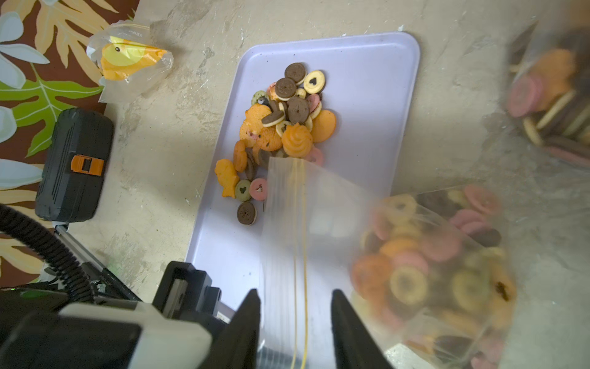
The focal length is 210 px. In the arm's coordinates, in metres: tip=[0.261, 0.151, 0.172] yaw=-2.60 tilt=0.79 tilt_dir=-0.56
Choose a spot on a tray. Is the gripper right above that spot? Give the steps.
Tray: at (367, 79)
Spot straight below the gripper: (353, 262)
Gap right in the image: about 0.030 m
Gap up in the image: about 0.207 m
Image right, in the arm's axes = (cos(yaw), sin(yaw)) = (cos(-2.60), sin(-2.60)) = (-0.857, -0.516)
Image up, in the arm's axes = (-sin(yaw), cos(yaw)) = (0.516, -0.857)
Move = gap right * image right + gap up * image up = 0.030 * (-0.857, -0.516) + 0.207 * (0.516, -0.857) = (0.081, -0.193) m
Goal = tip + move = (0.261, 0.151) + (0.081, -0.193) = (0.342, -0.042) m
Length of the move = sqrt(0.081^2 + (-0.193)^2) = 0.209 m
Lined up (within 0.02 m)? 0.209 >= 0.02, so no
